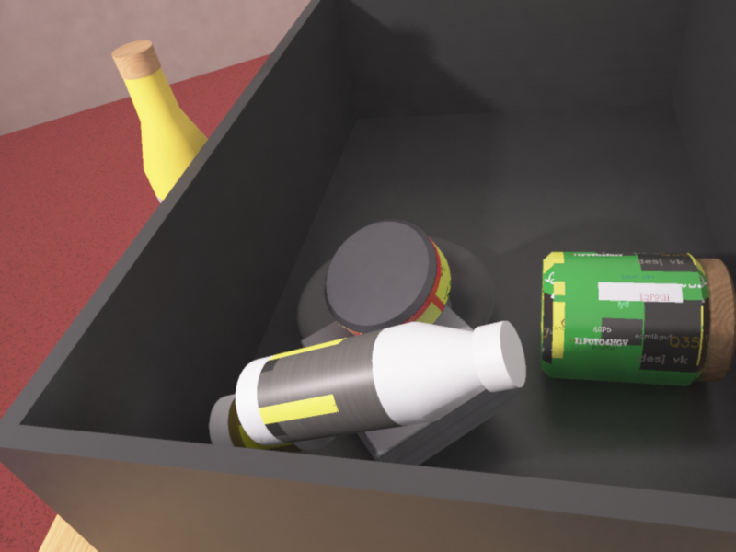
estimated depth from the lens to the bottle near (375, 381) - 28 centimetres
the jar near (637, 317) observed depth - 37 centimetres
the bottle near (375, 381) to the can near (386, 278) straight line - 13 centimetres
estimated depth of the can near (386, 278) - 40 centimetres
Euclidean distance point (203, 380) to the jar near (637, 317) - 29 centimetres
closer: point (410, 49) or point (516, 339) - Point (516, 339)
